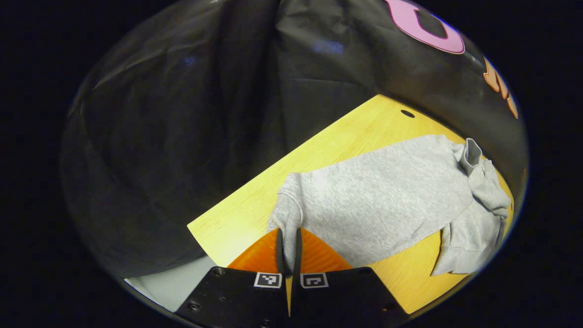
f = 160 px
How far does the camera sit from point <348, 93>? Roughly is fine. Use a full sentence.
Relative to the camera, point <348, 93> sits at a depth of 0.53 m.
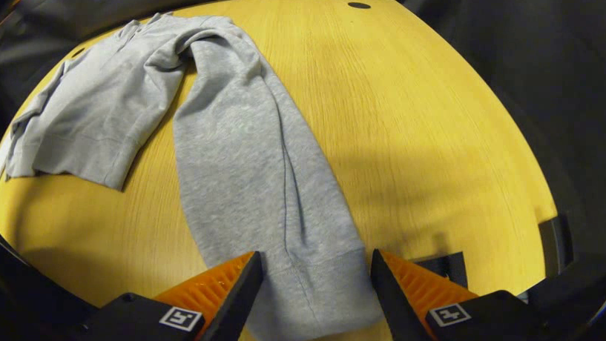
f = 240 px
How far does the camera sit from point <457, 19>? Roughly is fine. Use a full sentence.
Relative to the camera, point <457, 19> sits at a depth of 0.47 m.
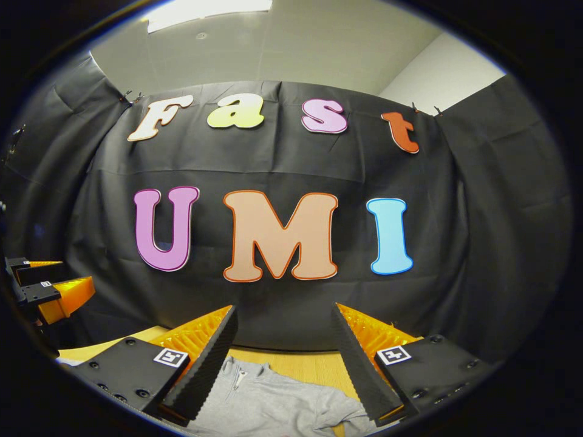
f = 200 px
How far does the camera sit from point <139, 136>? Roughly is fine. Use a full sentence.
Relative to the camera, point <139, 136> sits at a depth of 0.54 m.
